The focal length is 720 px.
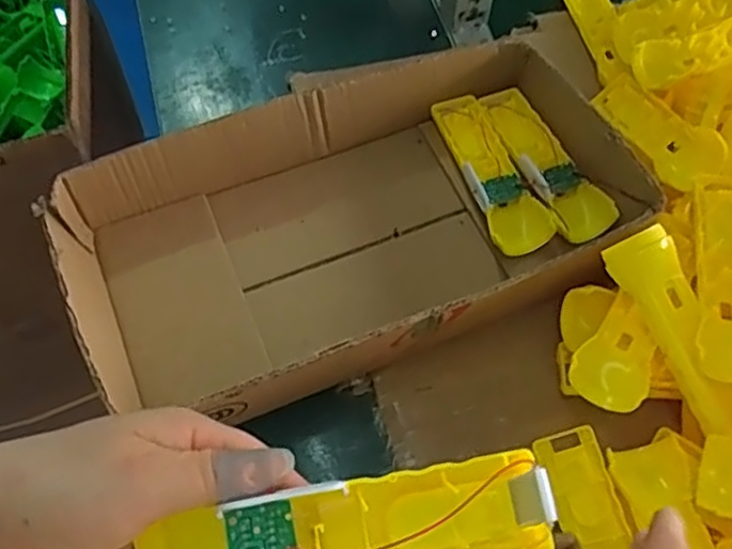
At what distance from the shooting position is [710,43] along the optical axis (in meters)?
0.682

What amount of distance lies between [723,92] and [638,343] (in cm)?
26.9

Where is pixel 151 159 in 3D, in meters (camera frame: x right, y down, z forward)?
(-0.174, -0.093, 0.581)

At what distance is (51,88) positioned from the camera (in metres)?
0.817

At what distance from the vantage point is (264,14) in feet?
2.495

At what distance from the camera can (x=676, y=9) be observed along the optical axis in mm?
706

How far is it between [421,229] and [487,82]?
16.3 centimetres

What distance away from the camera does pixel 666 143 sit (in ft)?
2.063

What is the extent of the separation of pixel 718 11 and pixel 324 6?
0.399 meters

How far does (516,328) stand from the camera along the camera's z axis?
56.4 centimetres

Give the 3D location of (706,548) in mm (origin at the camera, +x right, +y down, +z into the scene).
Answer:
(219, 176, 462)

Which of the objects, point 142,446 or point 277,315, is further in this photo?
point 277,315

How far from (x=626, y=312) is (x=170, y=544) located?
36.4 cm

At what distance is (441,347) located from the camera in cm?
56.5

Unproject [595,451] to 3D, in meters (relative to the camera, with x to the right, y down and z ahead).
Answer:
(0.158, 0.122, 0.494)

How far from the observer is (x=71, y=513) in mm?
251

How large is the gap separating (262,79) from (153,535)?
0.522 meters

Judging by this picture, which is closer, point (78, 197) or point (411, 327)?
point (411, 327)

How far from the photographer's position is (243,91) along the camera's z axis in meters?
0.712

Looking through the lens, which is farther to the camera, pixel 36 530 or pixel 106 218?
pixel 106 218

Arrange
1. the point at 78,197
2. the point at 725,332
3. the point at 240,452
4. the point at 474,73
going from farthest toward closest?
the point at 474,73 → the point at 78,197 → the point at 725,332 → the point at 240,452

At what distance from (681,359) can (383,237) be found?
25.2 centimetres

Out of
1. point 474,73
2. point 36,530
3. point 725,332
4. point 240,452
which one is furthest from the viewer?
point 474,73
